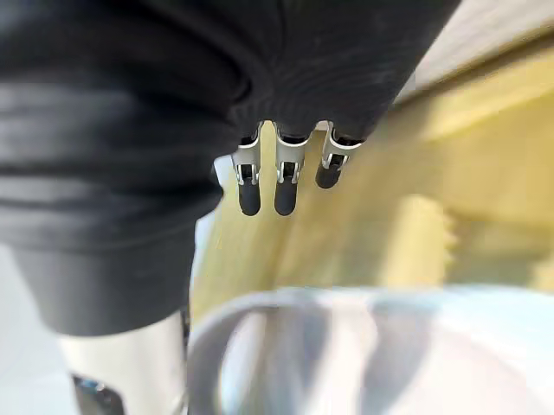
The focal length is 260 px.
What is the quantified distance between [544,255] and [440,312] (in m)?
0.043

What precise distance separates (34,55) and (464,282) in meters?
0.147

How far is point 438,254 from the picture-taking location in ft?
0.389

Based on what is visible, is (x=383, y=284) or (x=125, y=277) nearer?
(x=125, y=277)

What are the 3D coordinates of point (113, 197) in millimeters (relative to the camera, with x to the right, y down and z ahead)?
(-26, -3, 43)

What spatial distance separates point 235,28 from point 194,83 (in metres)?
0.011

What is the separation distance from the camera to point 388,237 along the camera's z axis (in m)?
0.133

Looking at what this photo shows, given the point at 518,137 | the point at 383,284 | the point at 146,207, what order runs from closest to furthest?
the point at 146,207
the point at 518,137
the point at 383,284

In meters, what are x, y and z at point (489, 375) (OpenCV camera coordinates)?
(0.077, 0.055, 0.089)

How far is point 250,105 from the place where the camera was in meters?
0.063

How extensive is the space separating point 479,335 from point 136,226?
11.8cm

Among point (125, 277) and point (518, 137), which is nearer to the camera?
point (125, 277)

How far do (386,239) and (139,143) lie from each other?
0.124 m

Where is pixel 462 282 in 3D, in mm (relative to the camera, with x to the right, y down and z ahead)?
(83, 28, 112)

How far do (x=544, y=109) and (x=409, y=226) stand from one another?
66 mm

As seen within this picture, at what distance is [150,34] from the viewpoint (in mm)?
35

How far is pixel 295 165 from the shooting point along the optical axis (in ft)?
0.447

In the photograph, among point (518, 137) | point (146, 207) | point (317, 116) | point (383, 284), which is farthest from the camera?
point (383, 284)

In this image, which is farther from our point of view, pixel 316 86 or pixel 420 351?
pixel 420 351

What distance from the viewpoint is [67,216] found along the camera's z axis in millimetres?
41

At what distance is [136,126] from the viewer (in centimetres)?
4.0

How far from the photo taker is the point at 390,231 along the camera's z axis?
132 millimetres

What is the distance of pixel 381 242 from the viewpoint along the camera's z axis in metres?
0.135
